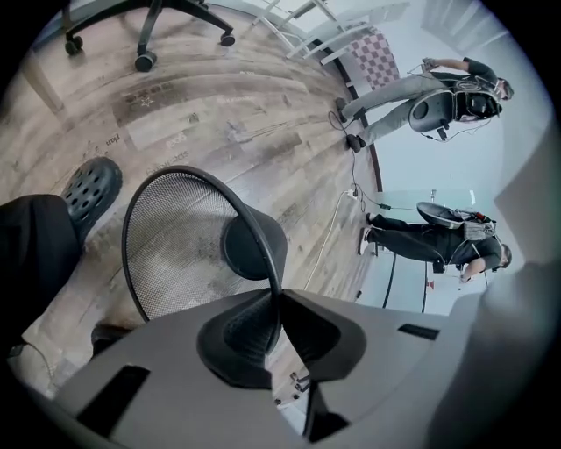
The estimated depth of point <361, 124> from the camera is 1.585 m.
A straight line from point <351, 201> to point <311, 126> would be 0.745 m long.
Measured from the camera, point <385, 245> is 1.152 m away.
Of point <311, 126> and point <351, 201>, the camera is closer to point <311, 126>.
Seen from the camera, point <235, 138> lies at a depth of 0.379 m.
The z-distance from the camera to point <171, 138> is 0.256 m.
The estimated distance from point <361, 124> to point <320, 227> is 2.151 m.
